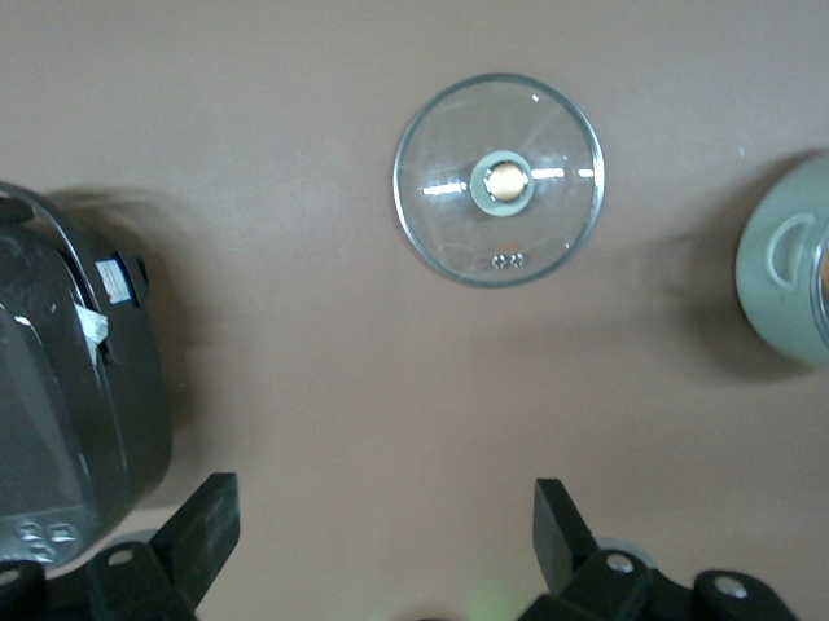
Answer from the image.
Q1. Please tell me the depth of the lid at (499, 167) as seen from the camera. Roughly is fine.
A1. 54 centimeters

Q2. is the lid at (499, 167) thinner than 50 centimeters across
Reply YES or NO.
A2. YES

